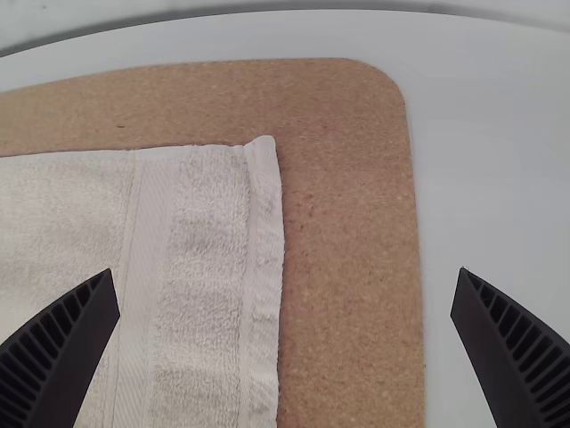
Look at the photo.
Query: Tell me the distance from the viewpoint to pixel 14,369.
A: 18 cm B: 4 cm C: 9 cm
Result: C: 9 cm
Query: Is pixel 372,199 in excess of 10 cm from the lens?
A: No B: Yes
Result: B: Yes
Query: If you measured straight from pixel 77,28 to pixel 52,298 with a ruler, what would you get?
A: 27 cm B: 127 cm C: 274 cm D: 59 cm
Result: D: 59 cm
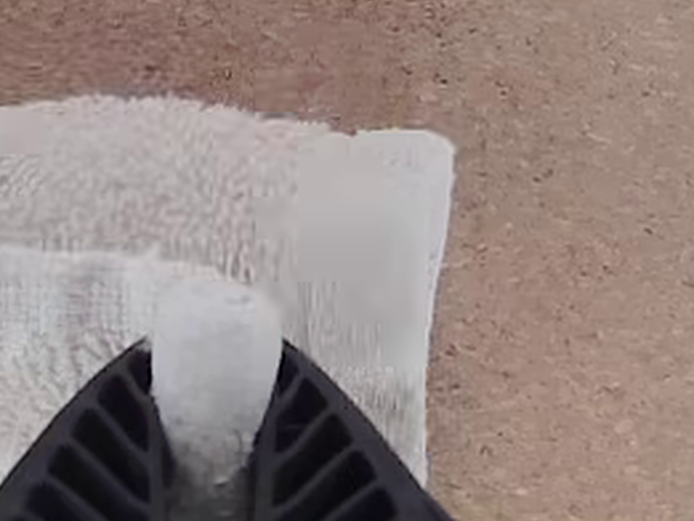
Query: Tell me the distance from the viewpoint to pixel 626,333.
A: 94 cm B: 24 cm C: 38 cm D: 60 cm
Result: B: 24 cm
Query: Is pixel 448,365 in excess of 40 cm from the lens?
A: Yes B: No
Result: B: No
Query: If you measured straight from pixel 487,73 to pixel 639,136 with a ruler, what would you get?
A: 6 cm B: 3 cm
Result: B: 3 cm
